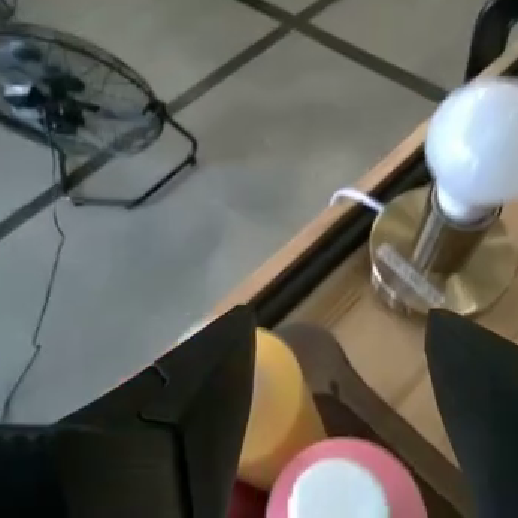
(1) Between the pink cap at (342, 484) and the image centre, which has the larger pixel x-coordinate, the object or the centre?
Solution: The object
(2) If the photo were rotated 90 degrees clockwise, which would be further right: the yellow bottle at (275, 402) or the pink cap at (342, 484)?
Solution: The yellow bottle
